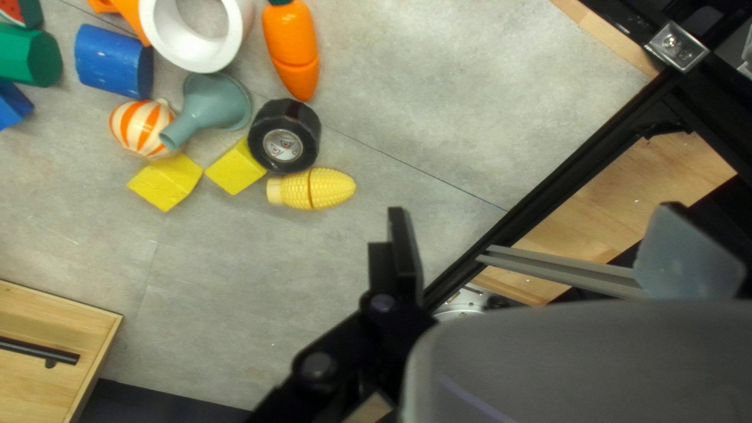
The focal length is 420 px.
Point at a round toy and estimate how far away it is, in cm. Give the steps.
Location: (138, 125)
Endpoints: (140, 101), (144, 157)
Apparent size = √((144 − 140)² + (157 − 101)²) = 56 px
Physical size ≈ 4.1 cm
Distance = focal length × physical size ÷ apparent size = 420 × 4.1 ÷ 56 = 30.7 cm
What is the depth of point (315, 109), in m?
0.34
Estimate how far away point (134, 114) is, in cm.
30.8
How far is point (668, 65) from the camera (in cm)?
30.0
